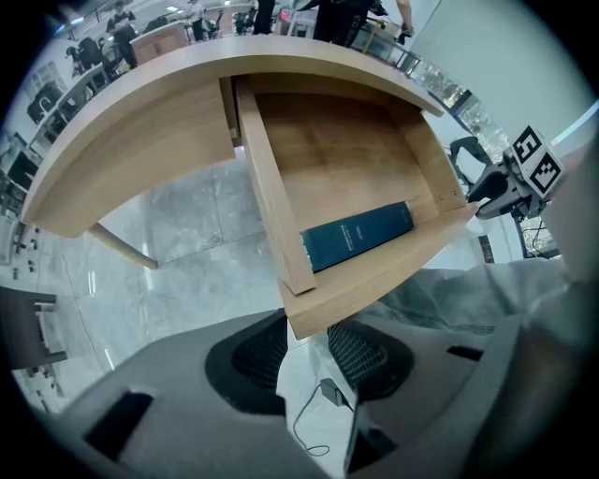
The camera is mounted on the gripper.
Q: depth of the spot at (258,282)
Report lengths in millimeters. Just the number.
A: 430
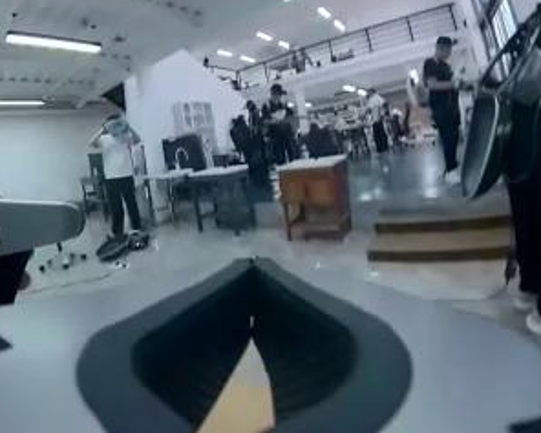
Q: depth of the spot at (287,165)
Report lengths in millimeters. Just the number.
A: 2754
